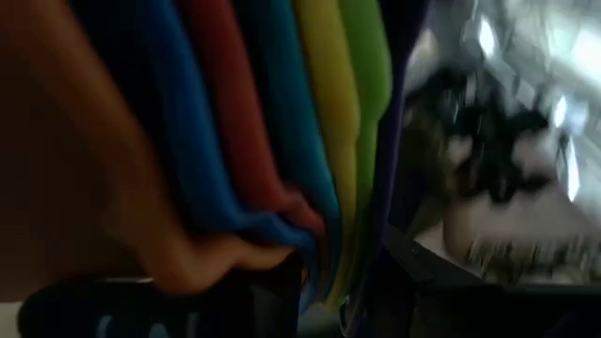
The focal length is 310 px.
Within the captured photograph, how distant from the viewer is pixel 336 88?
62 mm

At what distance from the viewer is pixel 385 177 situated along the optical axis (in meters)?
0.075

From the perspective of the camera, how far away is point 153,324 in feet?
0.123

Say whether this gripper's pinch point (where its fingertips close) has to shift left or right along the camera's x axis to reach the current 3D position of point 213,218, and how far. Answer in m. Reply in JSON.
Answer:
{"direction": "left", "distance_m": 0.028}

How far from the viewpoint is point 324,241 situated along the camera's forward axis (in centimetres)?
8.0

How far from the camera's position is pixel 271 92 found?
0.062 m

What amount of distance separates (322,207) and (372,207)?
0.045 feet

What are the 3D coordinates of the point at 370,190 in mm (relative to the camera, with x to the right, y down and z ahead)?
(17, 4, 76)

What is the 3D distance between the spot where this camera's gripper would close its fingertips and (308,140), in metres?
0.051

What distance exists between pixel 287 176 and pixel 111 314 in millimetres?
41

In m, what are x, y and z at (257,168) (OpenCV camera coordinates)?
(-0.009, -0.001, 0.062)

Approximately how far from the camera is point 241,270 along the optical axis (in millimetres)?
62

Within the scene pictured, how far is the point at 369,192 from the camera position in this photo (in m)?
0.076

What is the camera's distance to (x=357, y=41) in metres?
0.060

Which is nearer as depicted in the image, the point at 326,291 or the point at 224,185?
the point at 224,185

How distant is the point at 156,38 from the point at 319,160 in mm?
40

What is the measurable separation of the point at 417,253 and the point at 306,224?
27 millimetres

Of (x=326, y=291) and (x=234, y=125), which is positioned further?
(x=326, y=291)

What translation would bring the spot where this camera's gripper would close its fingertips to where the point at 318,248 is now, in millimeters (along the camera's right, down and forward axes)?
(-6, 1, -29)

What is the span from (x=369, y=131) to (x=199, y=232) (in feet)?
0.138

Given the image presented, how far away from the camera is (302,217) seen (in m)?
0.073

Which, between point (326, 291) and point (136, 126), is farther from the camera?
point (326, 291)

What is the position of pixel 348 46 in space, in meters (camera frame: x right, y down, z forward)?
(0.009, -0.025, 0.060)

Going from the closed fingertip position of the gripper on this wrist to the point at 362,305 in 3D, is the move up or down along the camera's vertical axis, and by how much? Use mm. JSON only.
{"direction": "down", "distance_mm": 19}
